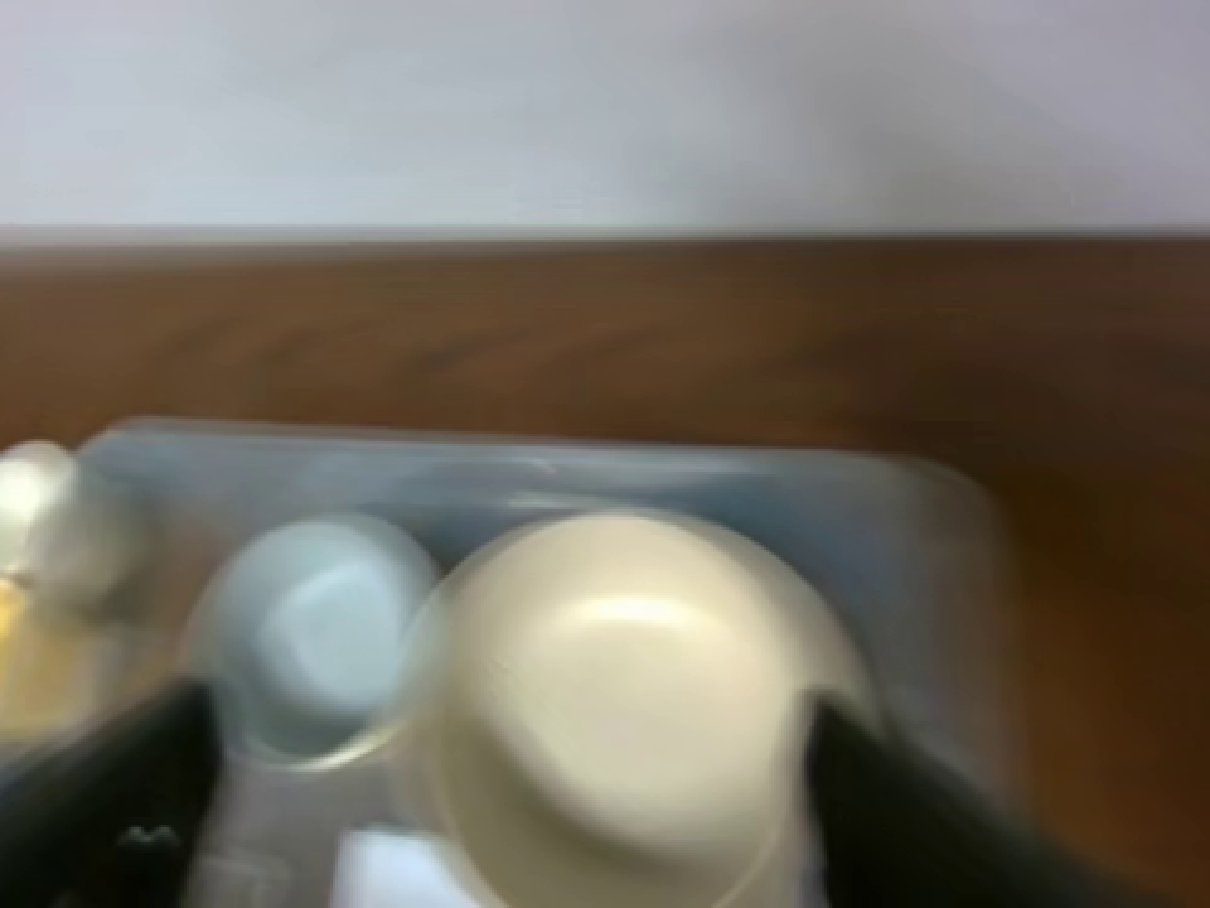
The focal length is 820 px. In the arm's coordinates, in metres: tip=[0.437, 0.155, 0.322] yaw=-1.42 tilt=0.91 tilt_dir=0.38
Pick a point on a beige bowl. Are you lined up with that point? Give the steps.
Beige bowl: at (636, 644)
Where the gripper would land if it went straight down: (694, 819)
Offset right in the picture ≈ -0.018 m
Offset up in the picture ≈ 0.073 m
Picture right, in the arm's axes = (cos(yaw), sin(yaw)) = (cos(-1.42), sin(-1.42)) = (0.150, -0.989)
Picture up, in the arm's axes = (-sin(yaw), cos(yaw)) = (0.989, 0.150)
Move = offset right × picture right + offset up × picture up = -0.018 × (0.150, -0.989) + 0.073 × (0.989, 0.150) = (0.069, 0.029) m
New position = tip + move = (0.437, 0.155) + (0.069, 0.029) = (0.506, 0.184) m
Length of the move = √(0.069² + 0.029²) = 0.075 m
Lined up (within 0.02 m)? 0.075 ≥ 0.02, so no
